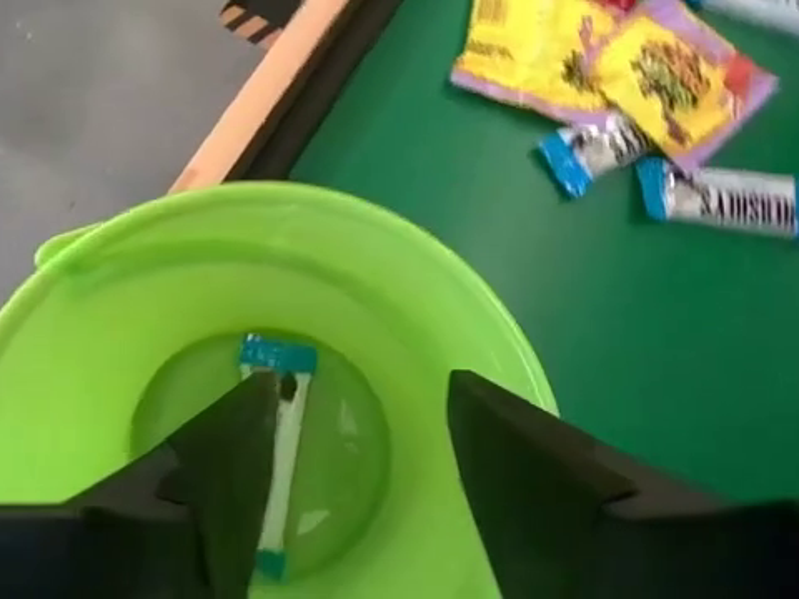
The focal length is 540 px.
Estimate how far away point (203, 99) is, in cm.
119.6
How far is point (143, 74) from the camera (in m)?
1.20
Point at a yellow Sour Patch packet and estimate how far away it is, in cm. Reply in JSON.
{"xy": [676, 77], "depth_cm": 27.2}
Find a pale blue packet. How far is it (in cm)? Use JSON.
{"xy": [754, 202], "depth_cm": 27.5}
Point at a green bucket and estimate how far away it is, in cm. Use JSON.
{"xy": [285, 260], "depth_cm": 17.4}
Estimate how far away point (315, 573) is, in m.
0.23
